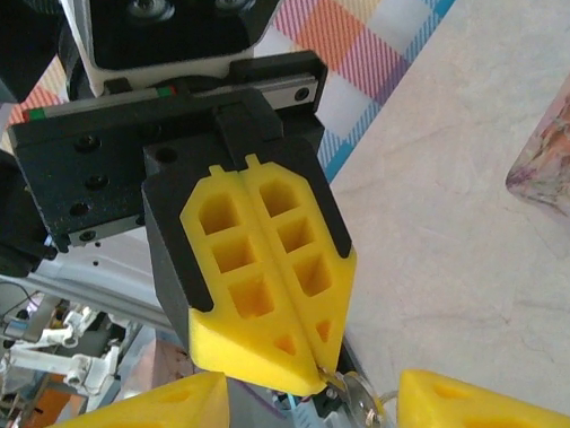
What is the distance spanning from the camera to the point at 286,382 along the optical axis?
116mm

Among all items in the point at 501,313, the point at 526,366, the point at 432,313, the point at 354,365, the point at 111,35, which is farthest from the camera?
the point at 354,365

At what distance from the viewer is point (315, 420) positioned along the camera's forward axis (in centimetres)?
51.9

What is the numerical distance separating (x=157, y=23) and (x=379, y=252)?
0.50m

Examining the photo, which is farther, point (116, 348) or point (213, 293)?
point (116, 348)

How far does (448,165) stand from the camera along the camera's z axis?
520 millimetres

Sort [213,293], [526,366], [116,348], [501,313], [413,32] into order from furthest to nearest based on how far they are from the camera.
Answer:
[116,348] > [413,32] > [501,313] > [526,366] > [213,293]

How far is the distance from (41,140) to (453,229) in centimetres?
43.1

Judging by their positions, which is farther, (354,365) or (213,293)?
(354,365)

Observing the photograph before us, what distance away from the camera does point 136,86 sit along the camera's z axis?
13.4 centimetres

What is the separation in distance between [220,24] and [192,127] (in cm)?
3.6

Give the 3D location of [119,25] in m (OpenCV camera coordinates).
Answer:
(-0.032, -0.036, 0.088)

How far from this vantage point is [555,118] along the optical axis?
309mm

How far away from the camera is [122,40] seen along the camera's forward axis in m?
0.09

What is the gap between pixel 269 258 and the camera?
0.12 m

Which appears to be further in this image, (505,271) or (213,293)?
(505,271)

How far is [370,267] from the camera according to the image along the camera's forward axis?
22.13 inches

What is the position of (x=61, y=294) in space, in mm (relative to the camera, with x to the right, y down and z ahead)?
(-339, 122, 682)

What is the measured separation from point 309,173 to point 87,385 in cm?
140.9

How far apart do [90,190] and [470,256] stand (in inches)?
15.24

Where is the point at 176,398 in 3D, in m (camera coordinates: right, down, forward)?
(-0.019, 0.033, 0.079)

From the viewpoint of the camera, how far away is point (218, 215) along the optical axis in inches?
4.79

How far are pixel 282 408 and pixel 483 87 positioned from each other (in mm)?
482
